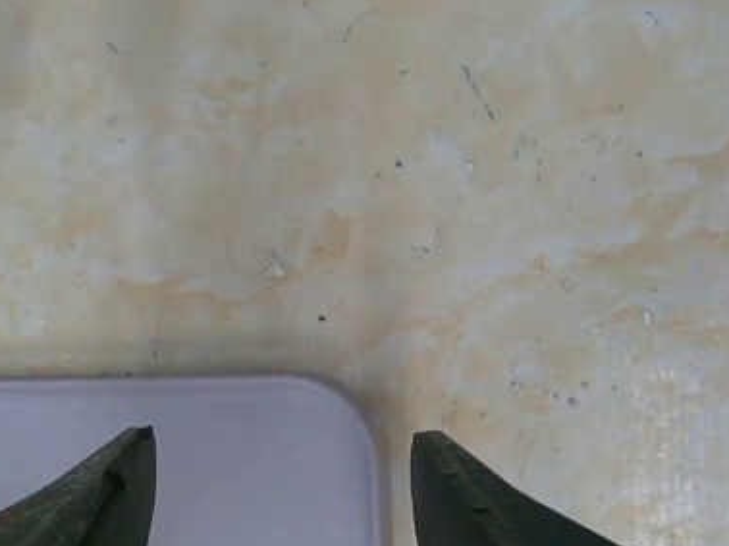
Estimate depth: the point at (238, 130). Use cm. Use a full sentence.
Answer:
Measured from the camera, the point at (238, 130) is 30.7 centimeters away.
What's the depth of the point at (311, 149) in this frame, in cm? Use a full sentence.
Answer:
Looking through the camera, the point at (311, 149) is about 30.2 centimeters away.
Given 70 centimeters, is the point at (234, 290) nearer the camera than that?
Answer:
yes
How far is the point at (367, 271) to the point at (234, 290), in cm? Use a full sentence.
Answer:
From the point at (367, 271) to the point at (234, 290) it is 5.4 centimeters.
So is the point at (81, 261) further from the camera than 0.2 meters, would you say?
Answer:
yes
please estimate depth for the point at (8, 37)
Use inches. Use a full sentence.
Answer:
The point at (8, 37) is at a depth of 12.9 inches.
